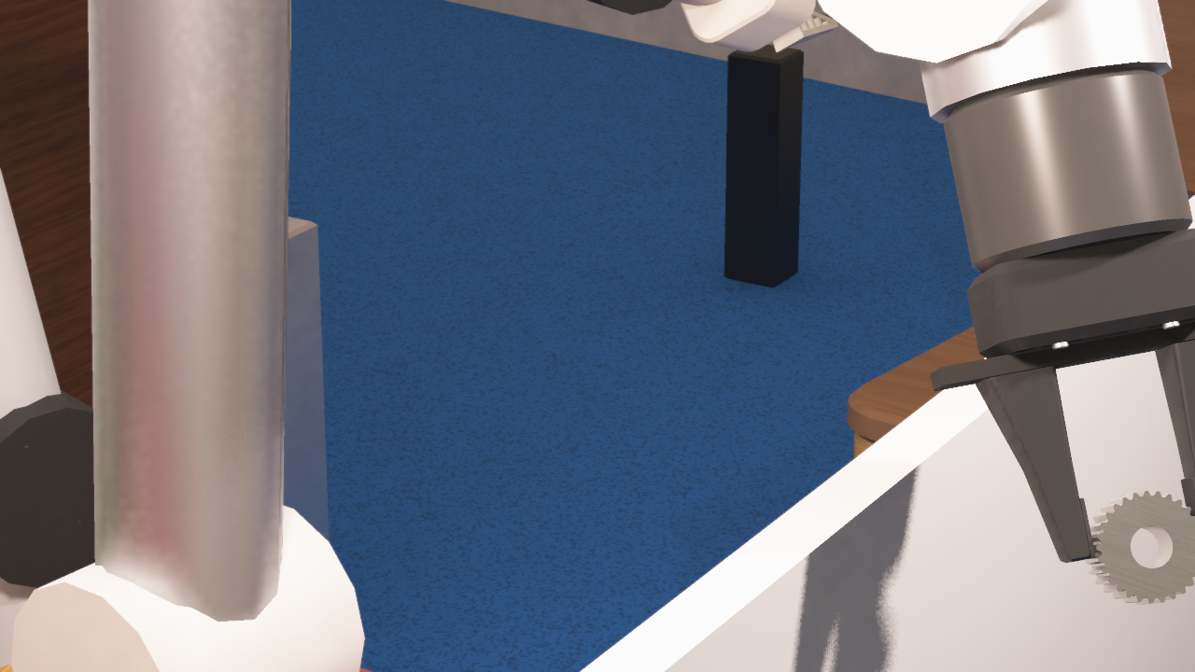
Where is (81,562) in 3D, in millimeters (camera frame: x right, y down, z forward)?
(-239, 105, 1369)

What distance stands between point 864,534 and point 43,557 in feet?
1.78

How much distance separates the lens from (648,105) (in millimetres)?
4677

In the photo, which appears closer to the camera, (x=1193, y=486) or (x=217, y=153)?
(x=1193, y=486)

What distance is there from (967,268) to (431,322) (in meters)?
0.74

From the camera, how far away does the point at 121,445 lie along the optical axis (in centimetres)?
112.7

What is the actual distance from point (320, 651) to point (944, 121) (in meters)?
0.40

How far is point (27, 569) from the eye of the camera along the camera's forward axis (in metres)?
1.35

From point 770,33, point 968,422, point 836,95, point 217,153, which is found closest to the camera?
point 968,422

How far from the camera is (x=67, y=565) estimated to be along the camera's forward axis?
1.36 m

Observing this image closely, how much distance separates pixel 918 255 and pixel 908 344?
336mm

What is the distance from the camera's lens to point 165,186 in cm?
107.6

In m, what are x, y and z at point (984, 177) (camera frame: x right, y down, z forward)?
(0.115, -0.047, 0.877)

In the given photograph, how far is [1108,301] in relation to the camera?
0.87 meters

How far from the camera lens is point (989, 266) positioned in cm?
88.5

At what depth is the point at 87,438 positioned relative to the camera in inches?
53.21

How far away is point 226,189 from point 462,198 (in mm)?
3171

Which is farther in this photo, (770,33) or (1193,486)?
(770,33)

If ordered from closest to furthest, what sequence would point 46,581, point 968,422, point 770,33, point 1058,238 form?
1. point 1058,238
2. point 968,422
3. point 46,581
4. point 770,33

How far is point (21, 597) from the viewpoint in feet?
4.51

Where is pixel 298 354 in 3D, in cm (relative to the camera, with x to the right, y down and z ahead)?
(-28.4, 1.7, 280.2)

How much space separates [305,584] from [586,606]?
1.86 metres
